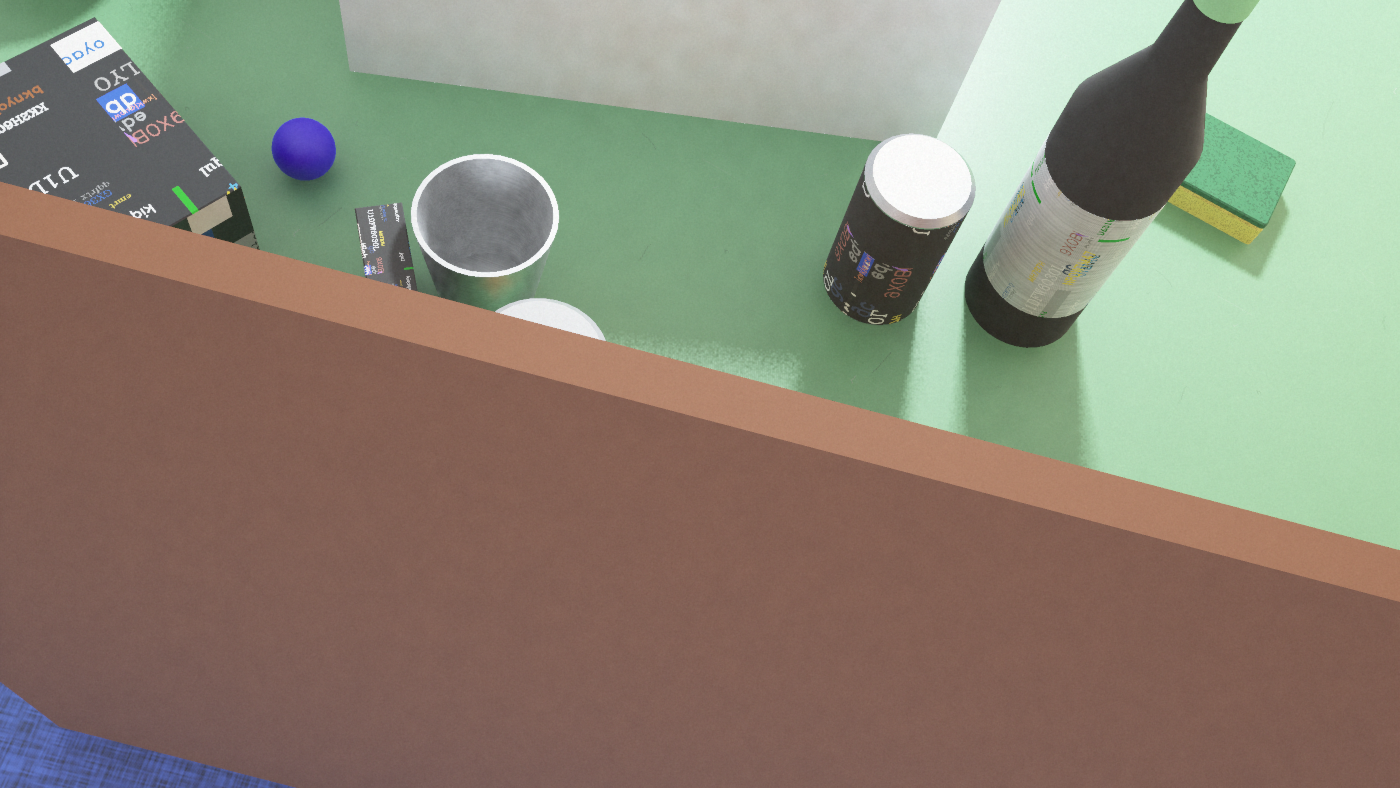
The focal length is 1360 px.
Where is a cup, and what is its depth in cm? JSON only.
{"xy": [485, 229], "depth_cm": 84.1}
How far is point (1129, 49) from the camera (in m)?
1.013
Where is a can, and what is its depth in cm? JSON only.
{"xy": [897, 228], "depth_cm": 77.8}
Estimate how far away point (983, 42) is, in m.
0.997
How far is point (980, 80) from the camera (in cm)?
98.1
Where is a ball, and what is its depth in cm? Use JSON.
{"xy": [303, 149], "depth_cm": 83.9}
